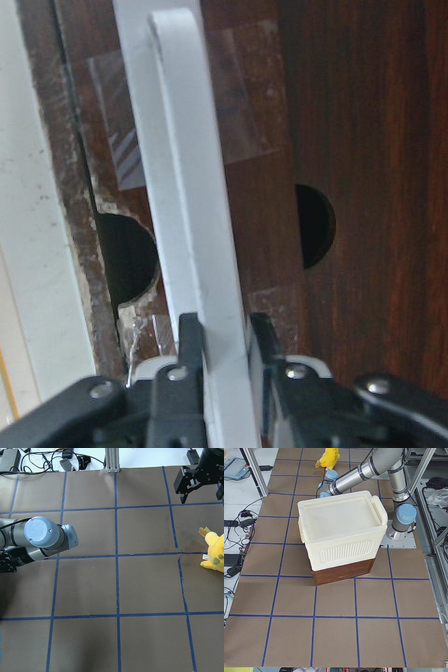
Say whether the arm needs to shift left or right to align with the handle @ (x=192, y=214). left
